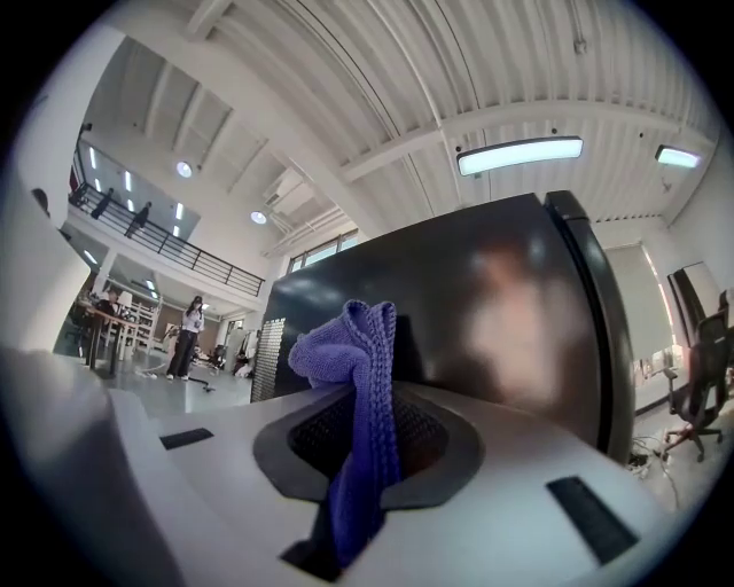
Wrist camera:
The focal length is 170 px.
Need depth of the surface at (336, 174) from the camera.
About 145.4 cm.

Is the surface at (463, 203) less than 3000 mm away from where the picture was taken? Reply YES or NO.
YES.

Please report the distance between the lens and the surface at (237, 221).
About 516.4 cm.

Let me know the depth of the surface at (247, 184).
About 447.7 cm.

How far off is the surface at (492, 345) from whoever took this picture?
About 8.4 cm.

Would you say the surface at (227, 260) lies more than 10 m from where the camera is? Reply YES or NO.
NO.

